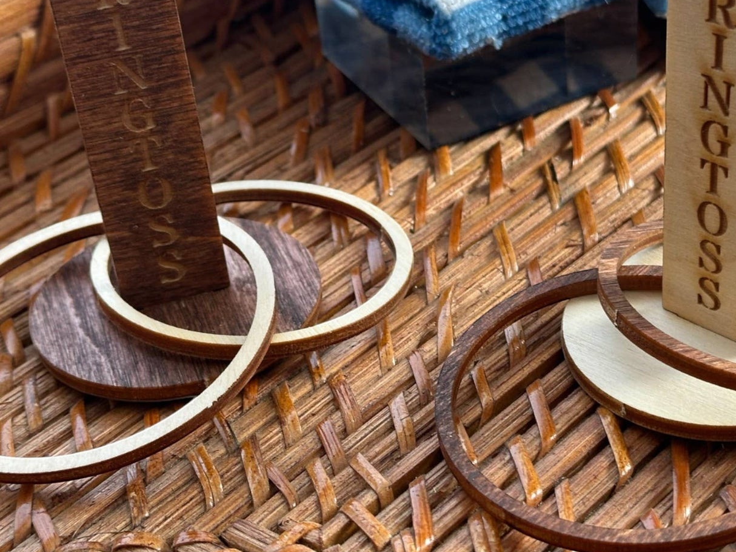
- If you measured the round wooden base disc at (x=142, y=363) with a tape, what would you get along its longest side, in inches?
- about 2.2in
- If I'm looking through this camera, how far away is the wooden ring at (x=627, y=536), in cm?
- about 27.4cm
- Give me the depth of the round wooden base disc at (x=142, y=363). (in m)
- about 0.319m
